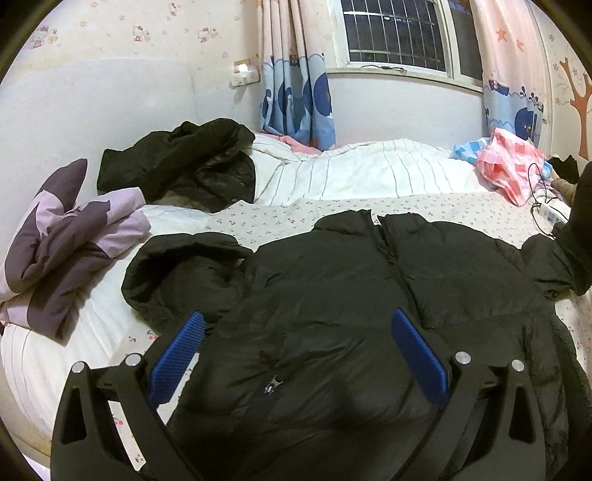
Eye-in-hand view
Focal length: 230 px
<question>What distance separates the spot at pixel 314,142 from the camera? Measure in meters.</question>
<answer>Depth: 0.958 meters.</answer>
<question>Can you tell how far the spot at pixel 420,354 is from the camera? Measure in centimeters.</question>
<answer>I'd estimate 7.5 centimeters.</answer>
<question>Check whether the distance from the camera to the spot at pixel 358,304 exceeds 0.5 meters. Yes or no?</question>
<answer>no</answer>
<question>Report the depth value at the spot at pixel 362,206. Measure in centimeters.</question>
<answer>I'd estimate 59.1 centimeters.</answer>
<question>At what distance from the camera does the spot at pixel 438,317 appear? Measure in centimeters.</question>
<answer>Maybe 22.2 centimeters.</answer>
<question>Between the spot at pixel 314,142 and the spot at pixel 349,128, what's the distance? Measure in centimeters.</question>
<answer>Somewhere around 20.8 centimeters.</answer>
